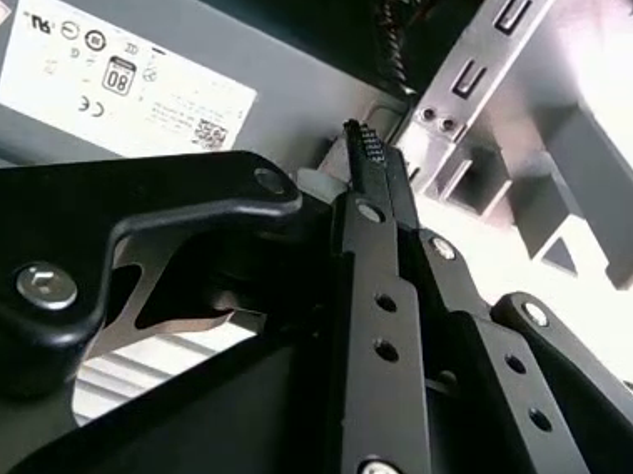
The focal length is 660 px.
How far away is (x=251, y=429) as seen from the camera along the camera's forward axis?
75mm

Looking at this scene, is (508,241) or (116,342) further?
(508,241)

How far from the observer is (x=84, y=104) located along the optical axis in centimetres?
21.7

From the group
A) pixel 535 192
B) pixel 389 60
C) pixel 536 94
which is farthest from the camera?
pixel 535 192

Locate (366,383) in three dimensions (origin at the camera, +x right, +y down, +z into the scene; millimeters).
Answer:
(6, 17, 79)

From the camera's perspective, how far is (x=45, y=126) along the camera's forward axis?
222 millimetres

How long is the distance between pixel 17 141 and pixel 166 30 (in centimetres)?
6.9

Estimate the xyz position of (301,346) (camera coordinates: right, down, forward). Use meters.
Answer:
(-0.002, 0.015, 0.091)

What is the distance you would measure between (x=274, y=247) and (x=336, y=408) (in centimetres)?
4.7

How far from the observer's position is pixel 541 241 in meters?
0.38

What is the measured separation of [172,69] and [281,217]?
4.48 inches

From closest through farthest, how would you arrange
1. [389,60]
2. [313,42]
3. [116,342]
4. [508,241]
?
[116,342]
[313,42]
[389,60]
[508,241]

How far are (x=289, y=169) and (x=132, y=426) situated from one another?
165mm

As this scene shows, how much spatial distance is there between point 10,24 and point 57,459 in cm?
18.0

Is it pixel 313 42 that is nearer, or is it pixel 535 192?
pixel 313 42

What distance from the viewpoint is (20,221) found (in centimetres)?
8.3

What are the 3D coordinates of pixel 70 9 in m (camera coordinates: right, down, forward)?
(-0.076, -0.070, 0.200)

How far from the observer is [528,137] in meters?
0.38

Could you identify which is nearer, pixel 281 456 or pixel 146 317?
pixel 281 456

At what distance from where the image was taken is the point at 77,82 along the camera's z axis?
8.38 inches

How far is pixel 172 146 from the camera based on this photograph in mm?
225

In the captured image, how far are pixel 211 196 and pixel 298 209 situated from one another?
2.1cm

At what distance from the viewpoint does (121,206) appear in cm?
9.4
